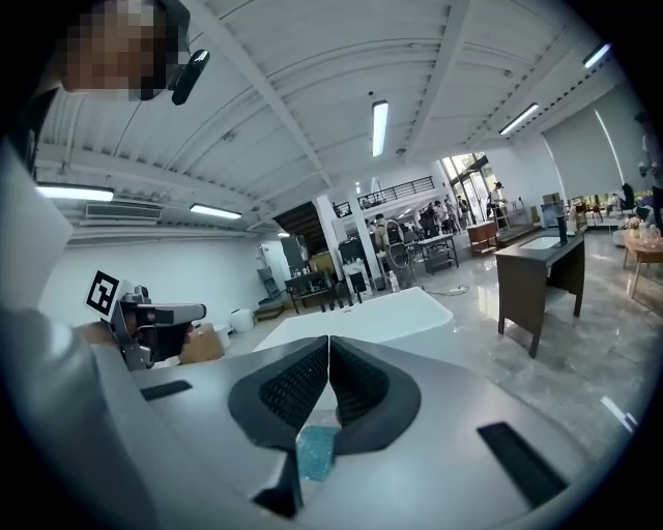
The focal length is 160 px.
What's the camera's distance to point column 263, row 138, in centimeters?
165.0 cm
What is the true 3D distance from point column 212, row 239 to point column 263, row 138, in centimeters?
302.7 cm
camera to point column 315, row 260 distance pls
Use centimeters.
384.1 cm
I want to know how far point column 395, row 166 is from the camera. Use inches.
125.2 in
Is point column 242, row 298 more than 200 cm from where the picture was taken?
yes
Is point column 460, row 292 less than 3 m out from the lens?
yes
